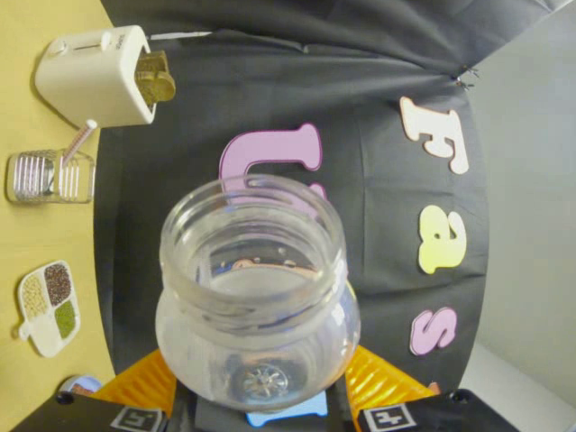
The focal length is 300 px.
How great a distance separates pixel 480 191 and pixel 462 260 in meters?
0.337

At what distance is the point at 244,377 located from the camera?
0.087 meters

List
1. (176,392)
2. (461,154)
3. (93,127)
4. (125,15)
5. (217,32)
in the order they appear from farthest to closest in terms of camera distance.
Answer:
(461,154)
(217,32)
(125,15)
(93,127)
(176,392)

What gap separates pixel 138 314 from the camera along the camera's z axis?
2.119 ft

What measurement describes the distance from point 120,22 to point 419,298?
1.437 meters

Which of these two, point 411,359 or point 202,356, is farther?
point 411,359

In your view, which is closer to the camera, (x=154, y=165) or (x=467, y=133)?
(x=154, y=165)

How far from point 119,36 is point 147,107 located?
0.158 m

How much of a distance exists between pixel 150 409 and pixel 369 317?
2.777 ft

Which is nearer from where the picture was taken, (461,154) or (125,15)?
(125,15)

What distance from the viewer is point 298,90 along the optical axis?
2.875 feet

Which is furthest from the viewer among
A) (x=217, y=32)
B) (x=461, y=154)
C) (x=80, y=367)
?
(x=461, y=154)

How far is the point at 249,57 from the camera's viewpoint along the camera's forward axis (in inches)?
33.69

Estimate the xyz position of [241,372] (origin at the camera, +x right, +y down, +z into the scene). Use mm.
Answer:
(-15, 62, 88)

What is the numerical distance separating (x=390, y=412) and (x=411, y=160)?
39.01 inches

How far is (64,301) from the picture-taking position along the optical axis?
0.353 m

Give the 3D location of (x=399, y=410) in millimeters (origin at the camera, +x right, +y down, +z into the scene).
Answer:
(36, 67, 66)

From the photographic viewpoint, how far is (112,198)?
0.685 metres

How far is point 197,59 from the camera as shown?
0.813 meters

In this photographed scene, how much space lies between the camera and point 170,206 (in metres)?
0.723

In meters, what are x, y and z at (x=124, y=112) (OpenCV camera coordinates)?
(-0.265, -0.199, 0.407)

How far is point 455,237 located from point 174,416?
108.0 cm

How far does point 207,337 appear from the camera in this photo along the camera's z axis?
0.086 metres
